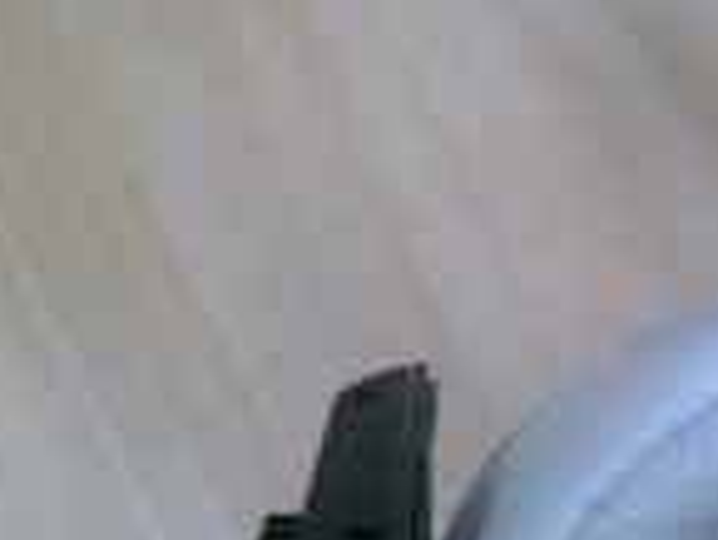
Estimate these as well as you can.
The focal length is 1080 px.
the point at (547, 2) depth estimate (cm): 17.7
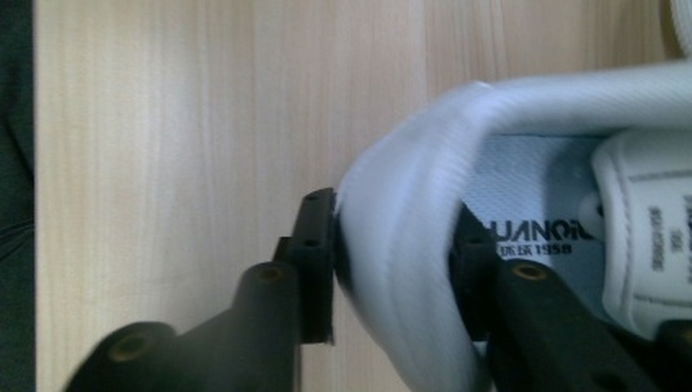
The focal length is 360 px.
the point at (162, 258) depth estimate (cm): 16.8
